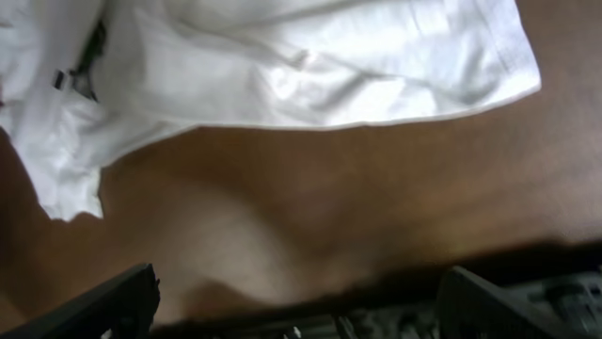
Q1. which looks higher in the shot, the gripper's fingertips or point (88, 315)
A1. The gripper's fingertips

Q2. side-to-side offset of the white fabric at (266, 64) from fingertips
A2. 0.030 m to the left

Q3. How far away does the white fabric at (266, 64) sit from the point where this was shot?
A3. 0.279 m

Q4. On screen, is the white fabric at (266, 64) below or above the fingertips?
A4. Above

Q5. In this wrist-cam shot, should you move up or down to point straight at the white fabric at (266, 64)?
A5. Up

